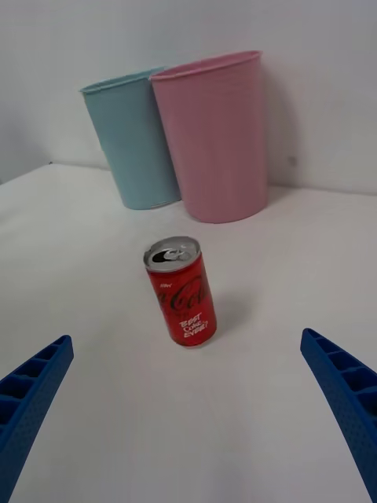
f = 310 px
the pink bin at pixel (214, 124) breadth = 5.5 inches.
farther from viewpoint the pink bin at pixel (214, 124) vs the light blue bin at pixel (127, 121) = The light blue bin.
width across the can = 1.8 inches.
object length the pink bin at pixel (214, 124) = 10.3 inches.
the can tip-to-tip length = 4.2 inches.
